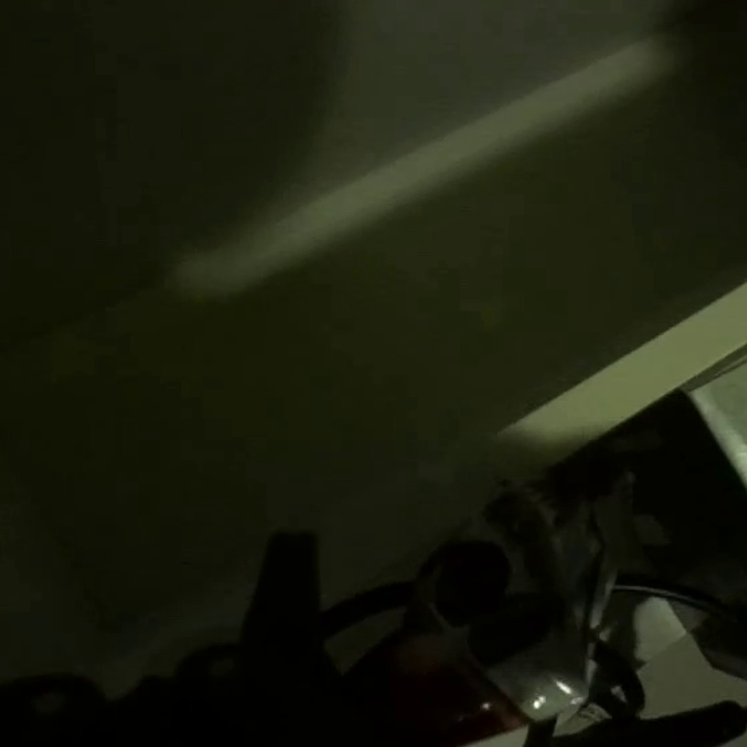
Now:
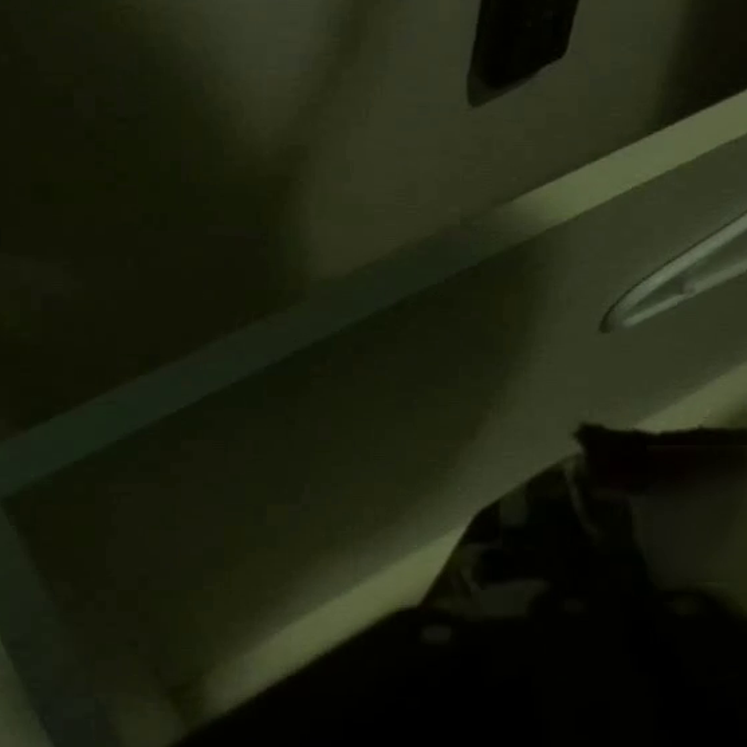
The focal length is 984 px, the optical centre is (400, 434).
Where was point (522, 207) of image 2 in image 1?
out of view
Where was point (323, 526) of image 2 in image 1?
[96, 159]
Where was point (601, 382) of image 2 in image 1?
[418, 32]
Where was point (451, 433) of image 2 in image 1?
[233, 53]
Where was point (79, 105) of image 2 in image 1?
out of view
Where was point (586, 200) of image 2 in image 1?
out of view
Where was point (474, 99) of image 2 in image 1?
out of view
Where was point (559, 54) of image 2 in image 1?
out of view
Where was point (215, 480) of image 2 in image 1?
out of view
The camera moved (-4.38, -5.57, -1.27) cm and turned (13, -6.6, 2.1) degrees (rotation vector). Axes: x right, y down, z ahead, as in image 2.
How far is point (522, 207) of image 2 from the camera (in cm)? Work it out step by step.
Match in image 1: out of view, so can't triangulate
Depth by eye ≈ 28.1 cm
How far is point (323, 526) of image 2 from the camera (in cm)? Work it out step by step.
Match in image 1: (96, 159)
Lens distortion: small
Corrected for the turn = (96, 159) rotated by (-13, 6.6, -2.1) degrees = (220, 402)
Disparity in y = 402 − 526 = -124 px
Pixels from centre = 402 − 434 = -32 px
Depth = (focal length × move down − pixels from centre × move ahead) ÷ disparity = (984 × (-5.57) − (-32) × (-1.27)) ÷ (-124) = (-5480.88 − 40.64) ÷ (-124) = -5521.52 ÷ (-124) = 44.5 cm
